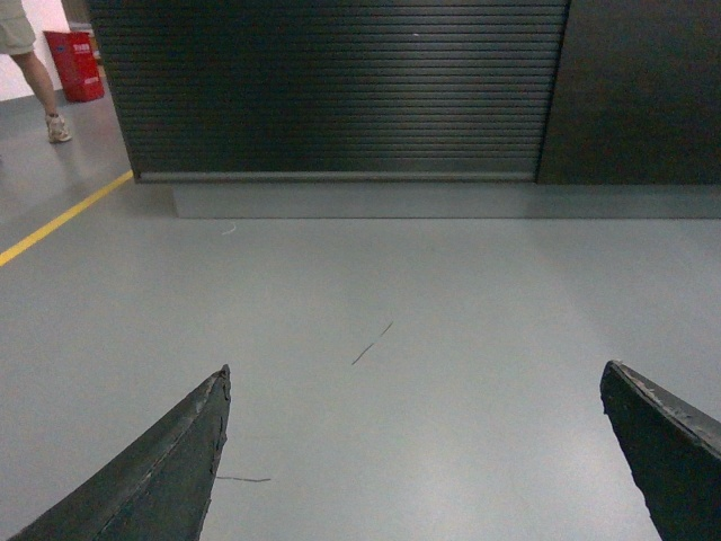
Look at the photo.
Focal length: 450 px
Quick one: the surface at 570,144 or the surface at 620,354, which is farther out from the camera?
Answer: surface at 570,144
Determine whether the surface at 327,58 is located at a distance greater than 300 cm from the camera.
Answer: no
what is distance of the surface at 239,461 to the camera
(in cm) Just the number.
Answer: 77
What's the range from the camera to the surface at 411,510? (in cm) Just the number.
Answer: 70
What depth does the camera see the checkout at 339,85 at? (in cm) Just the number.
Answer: 137
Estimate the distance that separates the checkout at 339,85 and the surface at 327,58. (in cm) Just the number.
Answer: 8
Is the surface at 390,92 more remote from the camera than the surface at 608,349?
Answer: yes
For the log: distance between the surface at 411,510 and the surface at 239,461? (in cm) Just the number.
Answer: 30
